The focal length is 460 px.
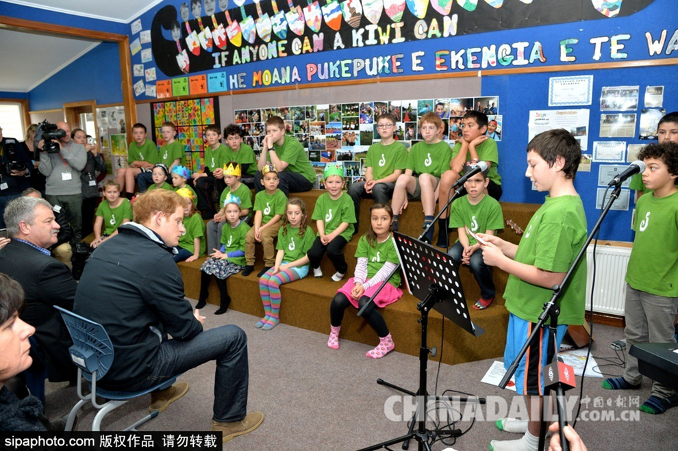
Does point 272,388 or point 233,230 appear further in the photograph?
point 233,230

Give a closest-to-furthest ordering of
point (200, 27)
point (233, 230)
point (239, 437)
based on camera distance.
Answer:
point (239, 437) < point (233, 230) < point (200, 27)

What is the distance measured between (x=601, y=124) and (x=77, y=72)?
808 cm

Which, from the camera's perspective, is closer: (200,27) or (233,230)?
(233,230)

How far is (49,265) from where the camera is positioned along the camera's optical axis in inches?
95.6

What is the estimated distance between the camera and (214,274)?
4.33 meters

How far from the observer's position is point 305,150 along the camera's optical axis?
17.8 feet

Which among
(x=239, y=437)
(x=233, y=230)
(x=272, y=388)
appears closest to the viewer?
(x=239, y=437)

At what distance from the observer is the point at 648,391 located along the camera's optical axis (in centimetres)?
280

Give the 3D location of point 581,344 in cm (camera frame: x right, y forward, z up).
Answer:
(175, 335, -86)

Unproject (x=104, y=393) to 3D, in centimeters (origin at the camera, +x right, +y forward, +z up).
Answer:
(-111, 220, -80)

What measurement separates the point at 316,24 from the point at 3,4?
13.3 feet

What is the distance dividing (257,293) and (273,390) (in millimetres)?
1342

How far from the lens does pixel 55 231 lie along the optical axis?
279cm

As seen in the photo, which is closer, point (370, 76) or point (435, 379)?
point (435, 379)

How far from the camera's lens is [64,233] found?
487 centimetres

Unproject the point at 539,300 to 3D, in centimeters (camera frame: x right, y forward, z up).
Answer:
(88, 203, -33)

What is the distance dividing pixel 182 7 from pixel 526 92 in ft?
15.6

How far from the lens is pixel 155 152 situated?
656 centimetres

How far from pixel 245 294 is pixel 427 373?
1.87 meters

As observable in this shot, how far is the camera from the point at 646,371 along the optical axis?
179cm

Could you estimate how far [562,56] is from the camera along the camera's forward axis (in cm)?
374

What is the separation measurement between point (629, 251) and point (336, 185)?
237 centimetres
